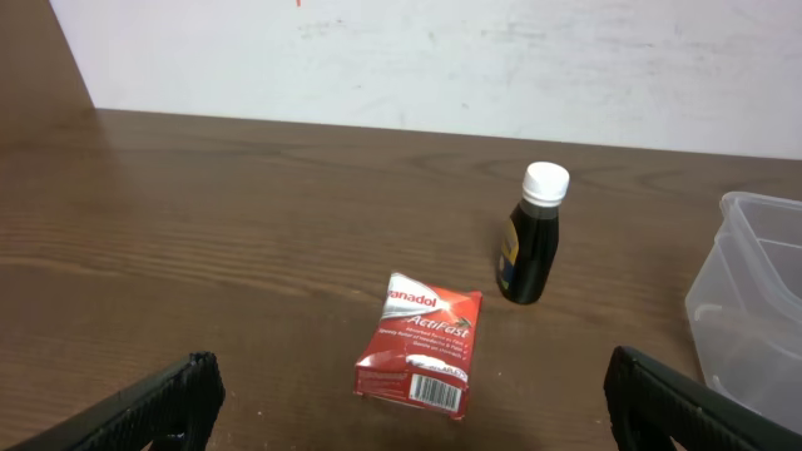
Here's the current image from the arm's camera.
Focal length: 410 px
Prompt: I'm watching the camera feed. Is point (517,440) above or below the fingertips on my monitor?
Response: below

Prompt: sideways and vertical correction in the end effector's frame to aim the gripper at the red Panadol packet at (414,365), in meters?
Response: 0.007 meters right, 0.107 meters down

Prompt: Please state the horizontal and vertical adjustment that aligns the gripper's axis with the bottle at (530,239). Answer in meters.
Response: 0.091 meters right, 0.064 meters down

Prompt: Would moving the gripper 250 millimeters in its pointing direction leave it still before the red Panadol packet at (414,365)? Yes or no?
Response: no

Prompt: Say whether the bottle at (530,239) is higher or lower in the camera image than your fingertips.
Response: higher

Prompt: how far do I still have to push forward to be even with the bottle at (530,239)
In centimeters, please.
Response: 18.6 centimeters

